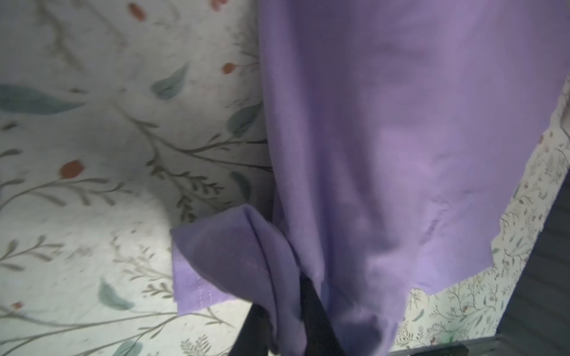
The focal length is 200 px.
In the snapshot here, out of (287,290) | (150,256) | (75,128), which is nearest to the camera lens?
(287,290)

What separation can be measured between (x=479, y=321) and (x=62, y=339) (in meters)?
0.624

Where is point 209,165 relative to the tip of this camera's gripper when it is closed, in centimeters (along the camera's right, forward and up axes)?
(-5.0, 4.1, 5.9)

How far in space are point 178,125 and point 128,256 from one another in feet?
0.274

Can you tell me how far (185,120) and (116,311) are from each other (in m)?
0.125

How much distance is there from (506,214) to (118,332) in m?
0.545

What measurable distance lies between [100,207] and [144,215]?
0.85 inches

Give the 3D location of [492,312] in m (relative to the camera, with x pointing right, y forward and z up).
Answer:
(0.441, 0.424, -0.268)

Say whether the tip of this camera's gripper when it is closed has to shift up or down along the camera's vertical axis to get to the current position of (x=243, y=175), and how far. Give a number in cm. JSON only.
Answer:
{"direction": "up", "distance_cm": 5.3}

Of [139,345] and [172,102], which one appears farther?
[139,345]

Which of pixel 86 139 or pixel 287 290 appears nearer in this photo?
pixel 287 290

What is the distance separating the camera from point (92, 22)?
9.9 centimetres

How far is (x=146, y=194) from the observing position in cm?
12.3

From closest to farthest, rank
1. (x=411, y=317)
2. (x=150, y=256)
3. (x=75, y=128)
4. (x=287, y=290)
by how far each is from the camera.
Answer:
(x=287, y=290) → (x=75, y=128) → (x=150, y=256) → (x=411, y=317)

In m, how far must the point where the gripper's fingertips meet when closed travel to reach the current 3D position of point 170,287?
0.096

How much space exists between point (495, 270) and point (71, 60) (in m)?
0.623

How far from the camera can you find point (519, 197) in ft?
1.178

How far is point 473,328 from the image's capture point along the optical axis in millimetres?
398

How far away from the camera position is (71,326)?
122 mm

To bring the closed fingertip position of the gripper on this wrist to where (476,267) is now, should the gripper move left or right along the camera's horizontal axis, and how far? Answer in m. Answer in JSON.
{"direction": "right", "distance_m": 0.301}

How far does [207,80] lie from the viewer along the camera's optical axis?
0.406 feet

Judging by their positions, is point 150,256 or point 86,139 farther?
point 150,256

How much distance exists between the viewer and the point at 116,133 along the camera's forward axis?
11.1cm

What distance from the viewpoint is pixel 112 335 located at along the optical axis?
0.434ft

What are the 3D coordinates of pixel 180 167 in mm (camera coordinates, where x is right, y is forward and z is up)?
(-67, 128, 6)

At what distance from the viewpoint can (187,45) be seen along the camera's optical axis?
0.116 meters

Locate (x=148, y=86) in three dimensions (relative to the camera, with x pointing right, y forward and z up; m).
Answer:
(-0.077, 0.113, 0.048)
